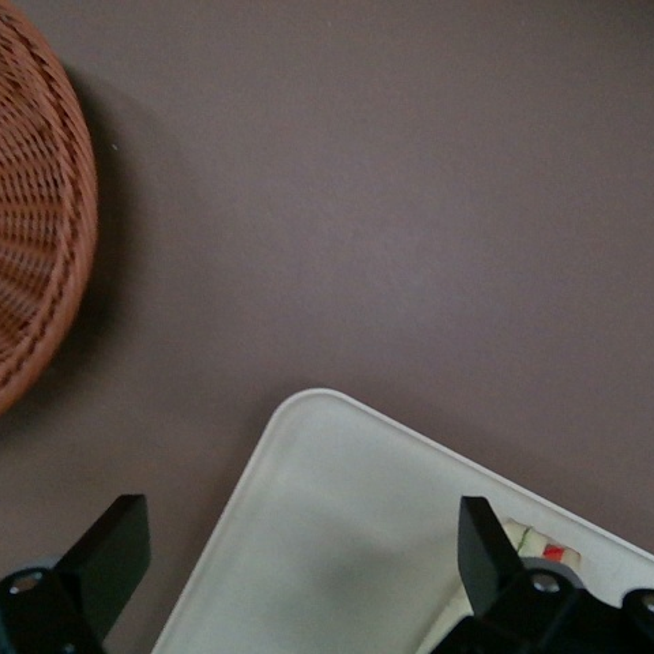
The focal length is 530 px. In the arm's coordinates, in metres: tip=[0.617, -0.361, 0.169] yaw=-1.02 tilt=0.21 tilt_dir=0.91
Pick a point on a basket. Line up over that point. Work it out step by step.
Basket: pixel (3, 196)
Going straight down, the gripper lands at: (345, 425)
Gap right in the picture ≈ -0.216 m
Gap up in the picture ≈ 0.147 m
Picture right, in the arm's axes = (cos(yaw), sin(yaw)) = (cos(-1.02), sin(-1.02)) = (0.523, -0.852)
Picture up, in the arm's axes = (-sin(yaw), cos(yaw)) = (0.852, 0.523)
Move = gap right · picture right + gap up · picture up = -0.216 · (0.523, -0.852) + 0.147 · (0.852, 0.523) = (0.012, 0.261) m
Target = tip + move = (0.617, -0.361) + (0.012, 0.261) = (0.629, -0.100) m
Length of the move = √(0.012² + 0.261²) = 0.261 m
Lined up before the move (within 0.02 m)? 0.261 ≥ 0.02, so no
